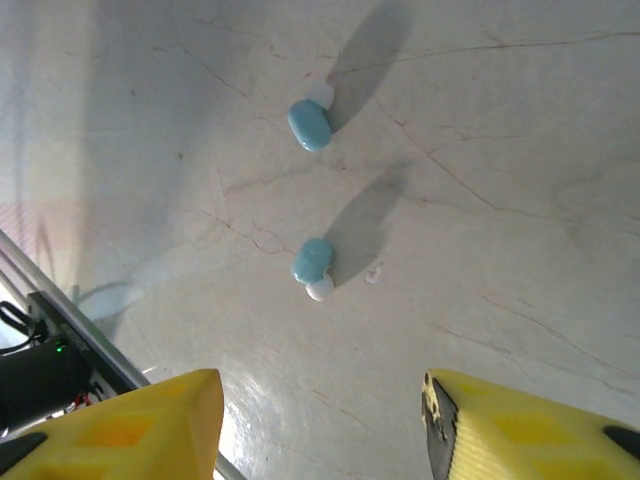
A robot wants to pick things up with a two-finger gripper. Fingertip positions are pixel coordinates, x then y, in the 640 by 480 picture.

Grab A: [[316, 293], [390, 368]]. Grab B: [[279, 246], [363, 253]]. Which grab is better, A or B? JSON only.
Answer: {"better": "B", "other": "finger_hits_object"}

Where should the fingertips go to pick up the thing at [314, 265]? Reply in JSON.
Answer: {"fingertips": [[287, 260], [352, 275]]}

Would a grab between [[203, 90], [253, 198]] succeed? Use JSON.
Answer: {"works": false, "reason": "misses"}

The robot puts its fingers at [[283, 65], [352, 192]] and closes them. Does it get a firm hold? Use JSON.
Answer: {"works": true}

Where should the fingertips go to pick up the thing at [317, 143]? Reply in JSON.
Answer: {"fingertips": [[290, 146], [348, 102]]}

